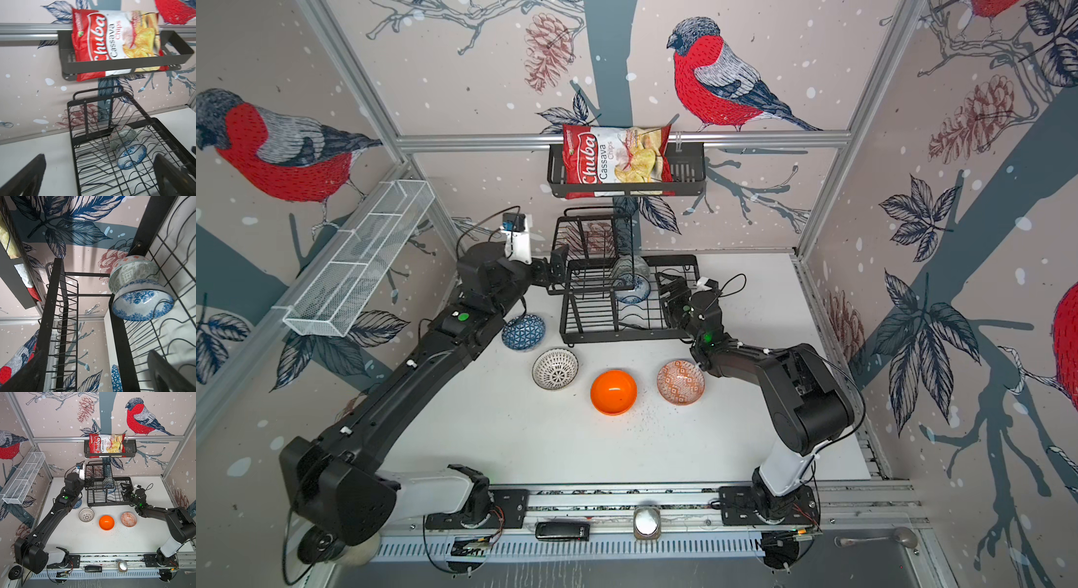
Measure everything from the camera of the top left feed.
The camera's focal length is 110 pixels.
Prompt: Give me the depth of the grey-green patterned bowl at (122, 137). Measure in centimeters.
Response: I'd estimate 40.5 centimeters.

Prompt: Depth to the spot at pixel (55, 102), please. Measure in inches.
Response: Depth: 19.6 inches.

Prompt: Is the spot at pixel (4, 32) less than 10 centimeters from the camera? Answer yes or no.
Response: no

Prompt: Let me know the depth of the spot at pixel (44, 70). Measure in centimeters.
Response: It's 41.1 centimeters away.

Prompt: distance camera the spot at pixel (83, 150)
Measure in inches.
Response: Around 18.0 inches.

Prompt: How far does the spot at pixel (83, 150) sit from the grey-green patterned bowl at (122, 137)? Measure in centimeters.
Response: Straight line: 17.4 centimeters.

